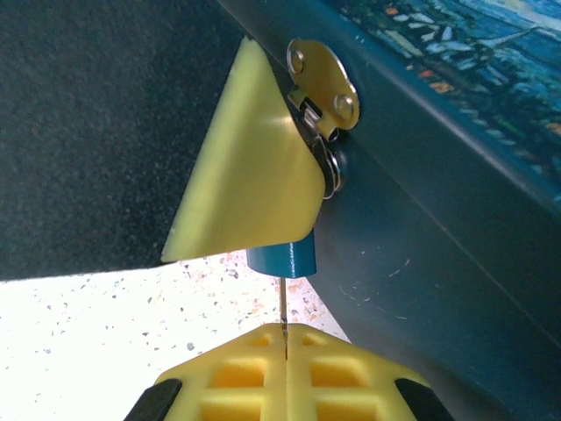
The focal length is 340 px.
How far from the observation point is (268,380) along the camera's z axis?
0.064m

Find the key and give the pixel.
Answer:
(283, 302)

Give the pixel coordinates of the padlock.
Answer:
[280,259]

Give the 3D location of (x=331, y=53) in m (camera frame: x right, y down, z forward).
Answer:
(0.009, -0.029, 0.062)

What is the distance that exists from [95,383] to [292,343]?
117 millimetres

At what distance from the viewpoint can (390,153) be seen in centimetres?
6.1

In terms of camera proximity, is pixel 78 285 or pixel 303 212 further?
pixel 78 285

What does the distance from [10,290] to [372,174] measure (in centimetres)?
19.4

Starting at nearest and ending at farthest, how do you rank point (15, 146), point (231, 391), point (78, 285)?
point (15, 146)
point (231, 391)
point (78, 285)

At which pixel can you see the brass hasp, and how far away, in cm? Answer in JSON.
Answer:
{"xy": [326, 79], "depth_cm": 6.7}

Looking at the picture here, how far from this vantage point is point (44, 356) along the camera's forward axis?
156 millimetres

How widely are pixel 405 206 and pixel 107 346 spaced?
0.148 m

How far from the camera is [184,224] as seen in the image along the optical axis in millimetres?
51

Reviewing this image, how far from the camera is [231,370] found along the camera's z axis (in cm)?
7.2

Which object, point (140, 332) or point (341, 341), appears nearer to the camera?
point (341, 341)

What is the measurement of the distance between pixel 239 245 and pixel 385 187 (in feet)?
0.104

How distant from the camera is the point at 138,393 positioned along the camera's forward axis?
0.468 feet

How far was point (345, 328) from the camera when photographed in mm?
130

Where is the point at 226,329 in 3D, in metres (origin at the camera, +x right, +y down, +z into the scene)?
(-0.024, 0.050, 0.149)

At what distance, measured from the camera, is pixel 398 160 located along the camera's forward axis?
60mm
